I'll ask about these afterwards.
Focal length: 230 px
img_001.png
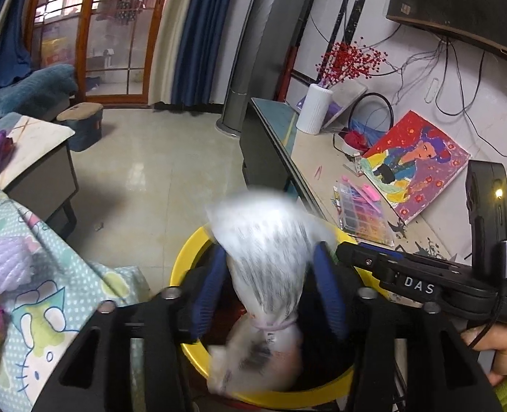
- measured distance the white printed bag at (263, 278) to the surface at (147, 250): 0.81 m.
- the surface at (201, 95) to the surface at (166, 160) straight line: 0.83 m.
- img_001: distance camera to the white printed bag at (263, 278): 0.11 m.
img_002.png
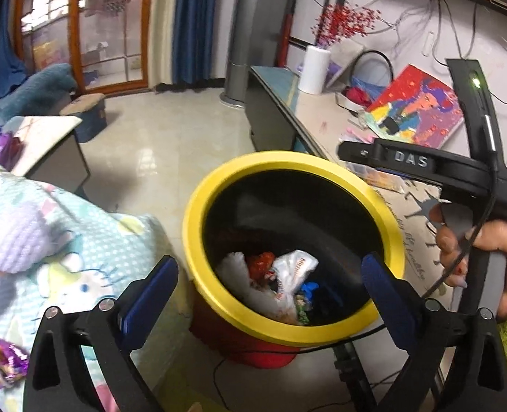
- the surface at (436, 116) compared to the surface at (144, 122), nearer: The surface at (436, 116).
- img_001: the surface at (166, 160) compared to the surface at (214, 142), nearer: The surface at (166, 160).
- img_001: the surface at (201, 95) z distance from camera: 1.72 m.
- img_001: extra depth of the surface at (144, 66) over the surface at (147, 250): 0.79 m.
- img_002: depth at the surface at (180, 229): 0.83 m.
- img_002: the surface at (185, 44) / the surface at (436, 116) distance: 1.71 m.
